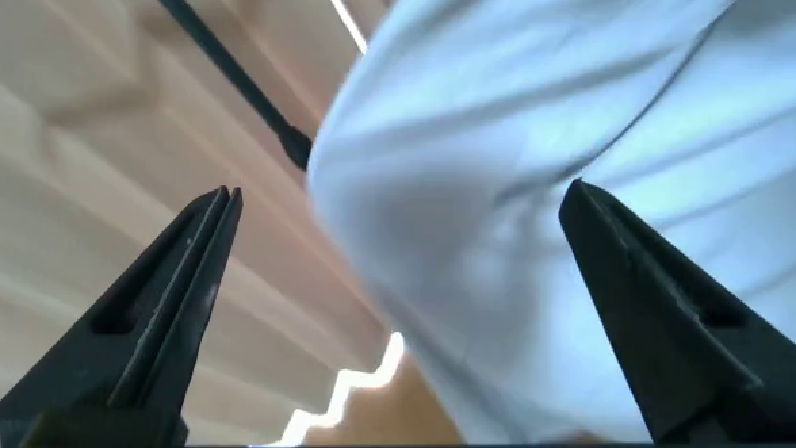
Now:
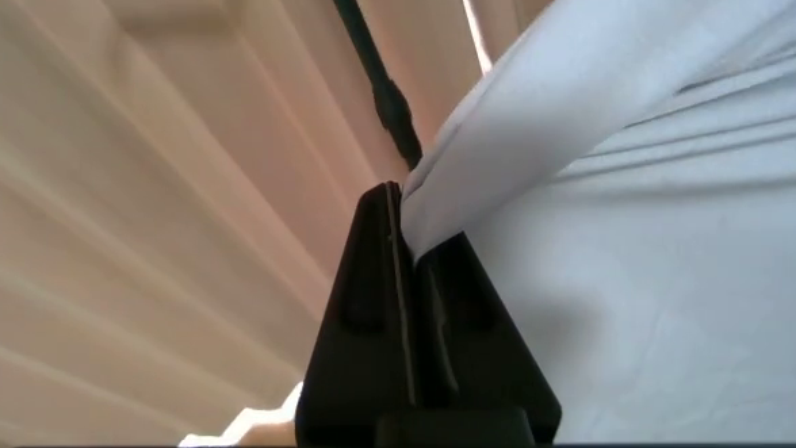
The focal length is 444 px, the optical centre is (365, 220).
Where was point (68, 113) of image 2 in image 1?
[15, 203]
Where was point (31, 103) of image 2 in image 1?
out of view
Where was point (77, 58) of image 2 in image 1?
[13, 154]
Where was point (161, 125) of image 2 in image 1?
[105, 196]
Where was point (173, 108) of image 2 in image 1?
[112, 180]
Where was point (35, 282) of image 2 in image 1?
[18, 363]
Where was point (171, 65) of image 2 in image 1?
[100, 143]
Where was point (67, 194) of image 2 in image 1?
[30, 276]
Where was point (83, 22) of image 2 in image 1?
[10, 122]
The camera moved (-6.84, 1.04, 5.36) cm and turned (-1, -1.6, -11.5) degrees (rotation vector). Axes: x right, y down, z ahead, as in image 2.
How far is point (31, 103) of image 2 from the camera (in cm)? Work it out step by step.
Same point in image 1: out of view, so can't triangulate
Estimated depth ≈ 53.5 cm
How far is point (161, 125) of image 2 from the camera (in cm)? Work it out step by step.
Same point in image 1: (105, 196)
Lens distortion: small
With the camera's turn undone = (105, 196) rotated by (1, 1.6, 11.5) degrees = (131, 139)
Shift in x = 131 - 161 = -30 px
Pixels from centre = 131 - 365 = -234 px
Depth = (focal length × move right - pixels from centre × move ahead) / shift = (444 × (-6.84) - (-234) × 5.36) / (-30) = (-3036.96 - (-1254.24)) / (-30) = -1782.72 / (-30) = 59.4 cm
